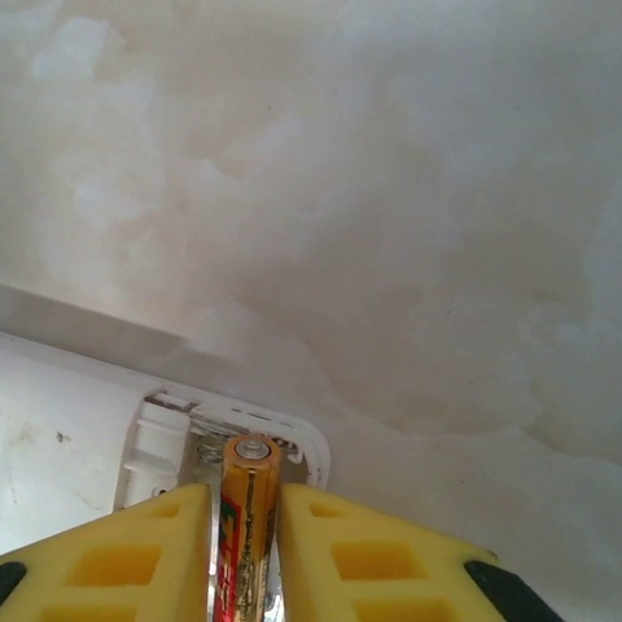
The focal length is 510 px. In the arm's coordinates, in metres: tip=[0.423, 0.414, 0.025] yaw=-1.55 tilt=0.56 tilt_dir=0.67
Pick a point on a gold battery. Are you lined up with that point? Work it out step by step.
Gold battery: at (250, 483)
Going straight down, the gripper lands at: (247, 509)
Offset right in the image: about 0.003 m
Offset up in the image: about 0.007 m
Image right, in the arm's axes = (cos(yaw), sin(yaw)) = (cos(-1.55), sin(-1.55)) = (0.021, -1.000)
Image up, in the arm's axes = (-sin(yaw), cos(yaw)) = (1.000, 0.021)
Move = offset right * image right + offset up * image up = 0.003 * (0.021, -1.000) + 0.007 * (1.000, 0.021) = (0.007, -0.003) m
Goal = tip + move = (0.423, 0.414) + (0.007, -0.003) = (0.430, 0.411) m
Distance to move = sqrt(0.007^2 + (-0.003)^2) = 0.008 m
Lined up (within 0.02 m)? 0.008 < 0.02, so yes
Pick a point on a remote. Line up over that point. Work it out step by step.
Remote: at (38, 434)
Going straight down, the gripper lands at: (247, 509)
Offset right in the image: about -0.042 m
Offset up in the image: about 0.012 m
Image right, in the arm's axes = (cos(yaw), sin(yaw)) = (cos(-1.55), sin(-1.55)) = (0.021, -1.000)
Image up, in the arm's axes = (-sin(yaw), cos(yaw)) = (1.000, 0.021)
Move = offset right * image right + offset up * image up = -0.042 * (0.021, -1.000) + 0.012 * (1.000, 0.021) = (0.011, 0.042) m
Goal = tip + move = (0.423, 0.414) + (0.011, 0.042) = (0.434, 0.456) m
Distance to move = sqrt(0.011^2 + 0.042^2) = 0.043 m
Lined up before moving (within 0.02 m)? 0.043 >= 0.02, so no
